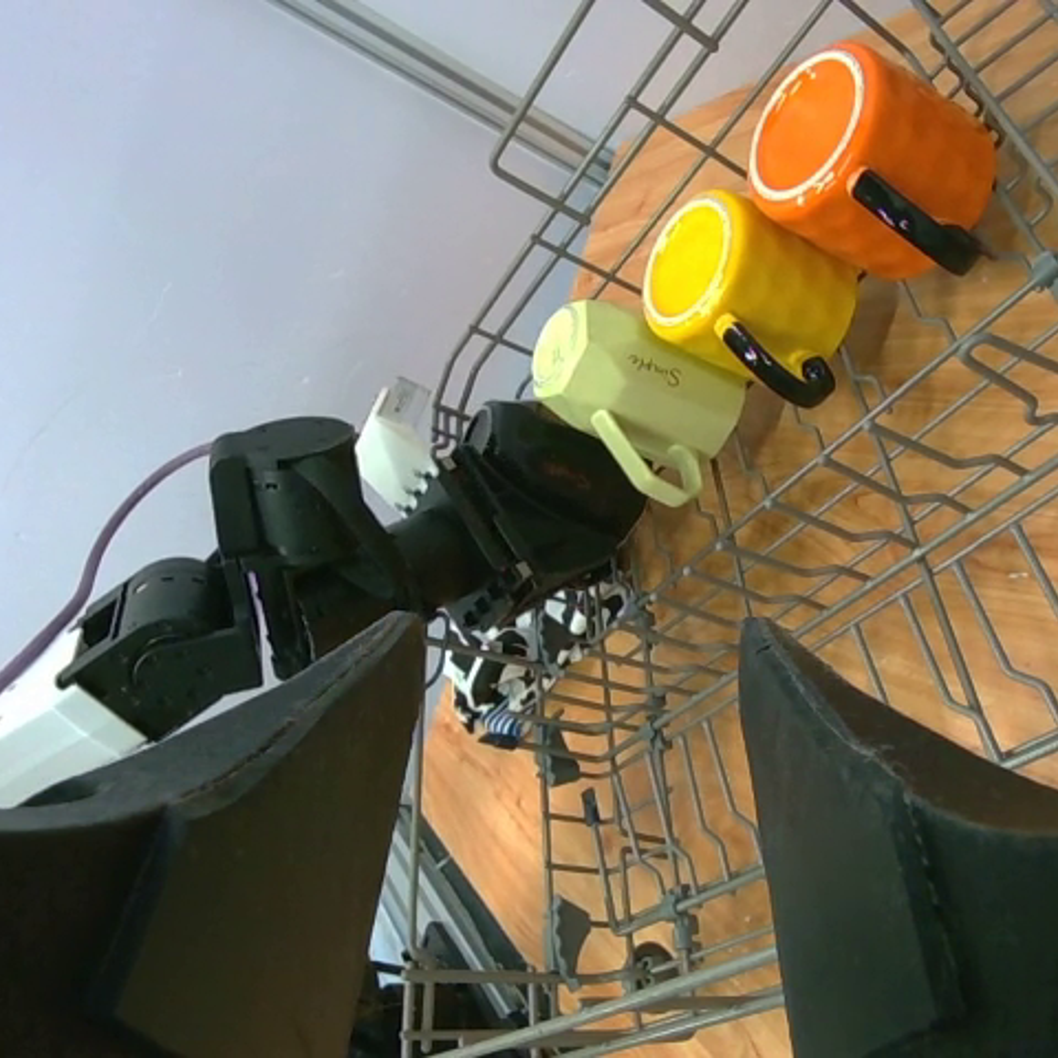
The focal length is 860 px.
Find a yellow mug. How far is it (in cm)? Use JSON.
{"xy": [746, 276], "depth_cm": 42.4}
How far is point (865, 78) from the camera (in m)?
0.371
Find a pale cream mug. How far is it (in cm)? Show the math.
Pixel: (622, 373)
Opposite edges: (539, 338), (717, 453)
Size in the image = sqrt((717 - 539)^2 + (453 - 338)^2) = 212 px
Physical size ≈ 12.7 cm
Distance from the camera = focal length * physical size / size in the image = 860 * 12.7 / 212 = 51.5 cm
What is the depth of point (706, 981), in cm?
25.6
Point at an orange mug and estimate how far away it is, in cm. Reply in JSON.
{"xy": [854, 133], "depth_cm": 36.9}
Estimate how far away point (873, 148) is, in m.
0.370
